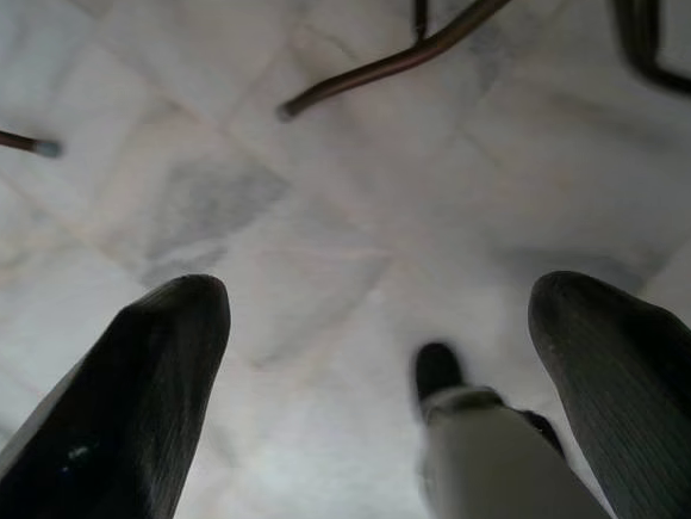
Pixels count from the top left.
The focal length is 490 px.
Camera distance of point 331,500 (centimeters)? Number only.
65.5
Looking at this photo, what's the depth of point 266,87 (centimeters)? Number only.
76.5
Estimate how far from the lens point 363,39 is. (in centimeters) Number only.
75.6
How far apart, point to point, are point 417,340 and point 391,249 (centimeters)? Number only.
12.8
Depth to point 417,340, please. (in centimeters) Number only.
65.7
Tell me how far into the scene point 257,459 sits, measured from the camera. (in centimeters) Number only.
67.2
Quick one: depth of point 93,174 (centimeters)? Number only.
79.4
